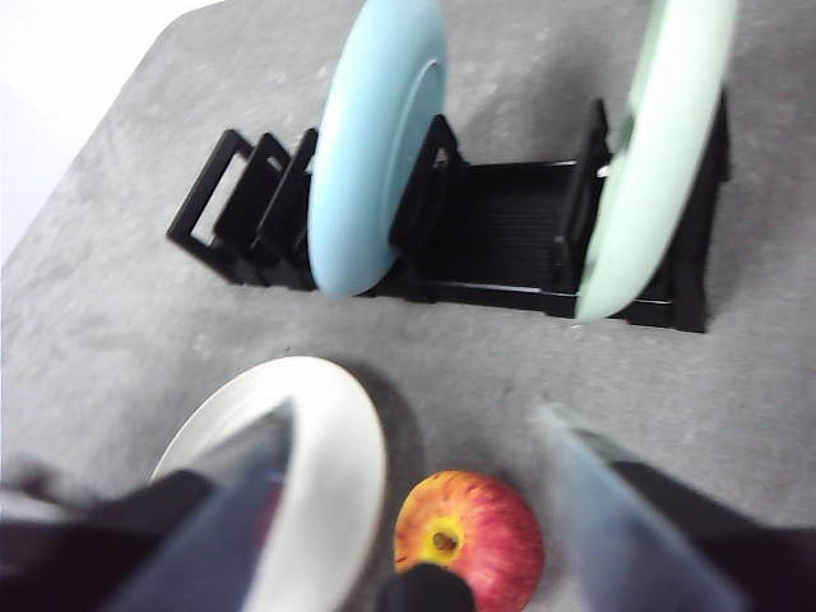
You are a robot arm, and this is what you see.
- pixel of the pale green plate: 652,153
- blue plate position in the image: 378,140
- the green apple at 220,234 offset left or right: No green apple visible
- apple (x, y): 478,537
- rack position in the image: 496,242
